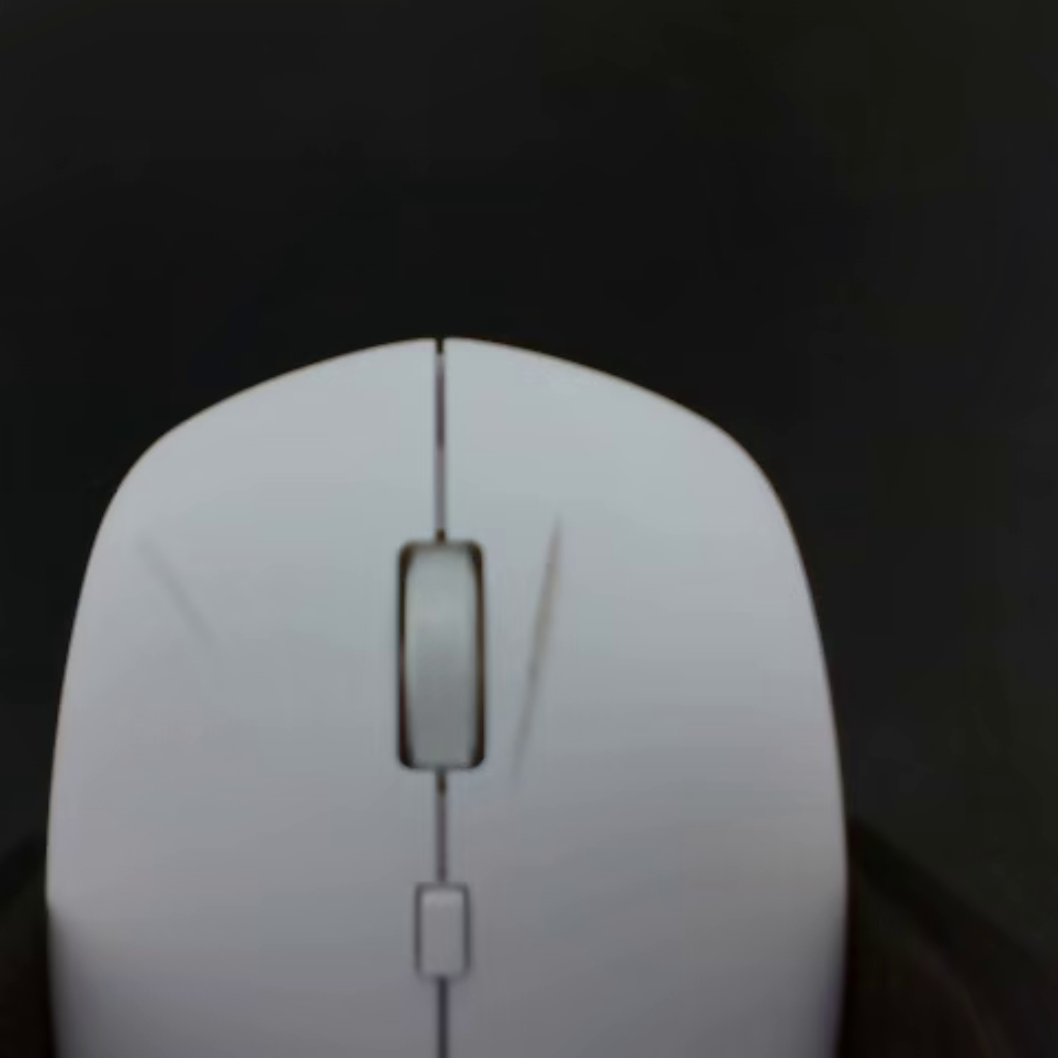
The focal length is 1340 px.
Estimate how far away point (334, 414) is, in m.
0.098
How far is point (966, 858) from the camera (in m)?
0.184
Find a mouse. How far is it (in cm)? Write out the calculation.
Position in the image: (411, 864)
Edge pixels: (62, 697), (829, 697)
Span in pixels = 829 - 62 = 767 px
Physical span ≈ 5.4 cm
Depth = focal length * physical span / span in pixels = 1340 * 5.4 / 767 = 9.4 cm
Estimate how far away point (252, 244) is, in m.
0.151
